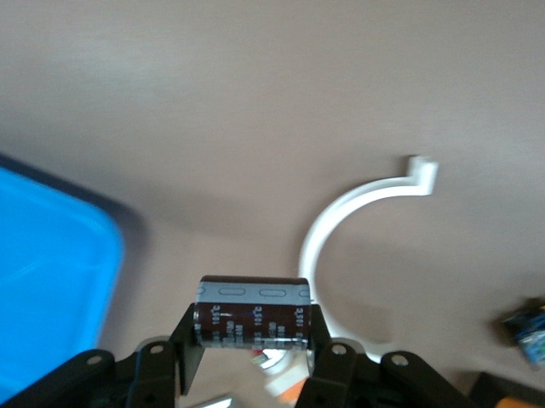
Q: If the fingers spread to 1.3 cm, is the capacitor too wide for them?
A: yes
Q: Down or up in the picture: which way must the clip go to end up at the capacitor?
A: down
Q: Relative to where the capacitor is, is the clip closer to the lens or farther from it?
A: farther
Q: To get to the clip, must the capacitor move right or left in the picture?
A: right
